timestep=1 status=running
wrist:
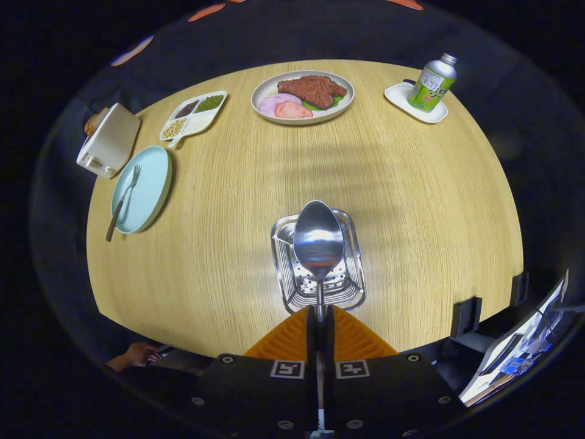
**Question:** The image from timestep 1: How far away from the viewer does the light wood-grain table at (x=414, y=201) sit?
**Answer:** The camera is 261 millimetres from the light wood-grain table at (x=414, y=201).

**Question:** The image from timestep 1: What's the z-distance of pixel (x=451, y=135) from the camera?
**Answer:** 276 millimetres, roughly.

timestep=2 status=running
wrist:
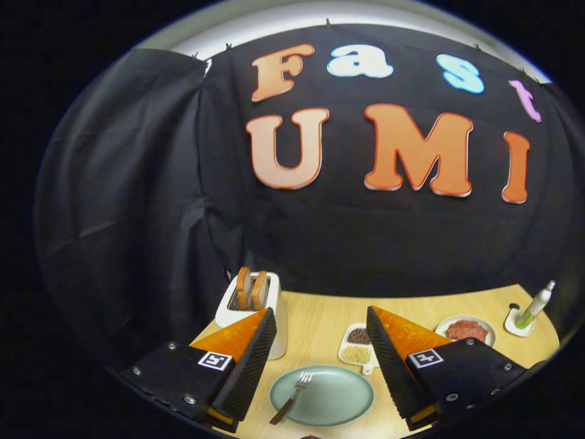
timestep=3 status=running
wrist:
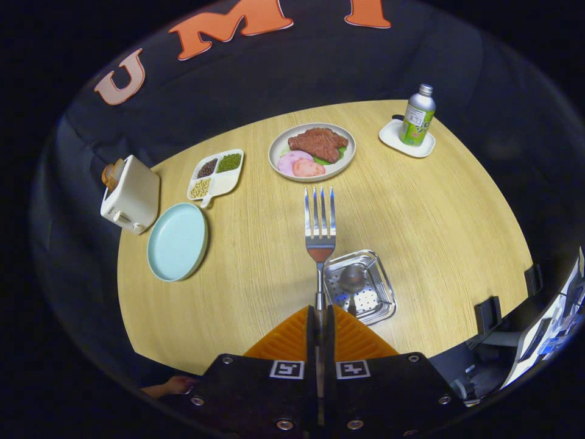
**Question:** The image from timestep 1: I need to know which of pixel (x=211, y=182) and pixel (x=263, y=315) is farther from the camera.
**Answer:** I think pixel (x=211, y=182).

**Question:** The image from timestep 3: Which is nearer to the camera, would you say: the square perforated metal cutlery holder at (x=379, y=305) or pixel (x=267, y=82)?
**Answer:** Looks like the square perforated metal cutlery holder at (x=379, y=305).

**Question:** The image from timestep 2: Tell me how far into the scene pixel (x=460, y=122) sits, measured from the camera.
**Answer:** Close to 392 millimetres.

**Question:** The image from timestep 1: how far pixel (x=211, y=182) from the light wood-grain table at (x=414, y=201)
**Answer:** Estimated: 332 millimetres.

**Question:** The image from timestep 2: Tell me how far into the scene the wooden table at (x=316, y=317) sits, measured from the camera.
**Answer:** It's about 508 millimetres away.

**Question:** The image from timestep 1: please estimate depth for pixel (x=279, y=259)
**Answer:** It's roughly 257 millimetres from the lens.

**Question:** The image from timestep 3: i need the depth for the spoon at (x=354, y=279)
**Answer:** The spoon at (x=354, y=279) sits about 265 millimetres away.

